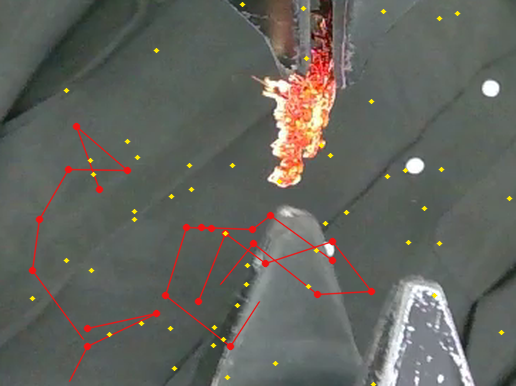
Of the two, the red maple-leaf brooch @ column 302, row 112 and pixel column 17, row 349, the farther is pixel column 17, row 349.
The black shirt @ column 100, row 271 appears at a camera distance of 0.342 m.
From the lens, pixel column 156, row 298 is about 0.376 m away.
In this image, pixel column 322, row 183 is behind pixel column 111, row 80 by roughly 0.060 m.
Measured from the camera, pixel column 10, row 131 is 0.313 m away.
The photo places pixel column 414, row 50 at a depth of 0.359 m.
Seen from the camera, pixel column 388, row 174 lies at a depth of 0.389 m.
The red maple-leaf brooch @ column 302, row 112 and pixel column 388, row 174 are 0.267 m apart.
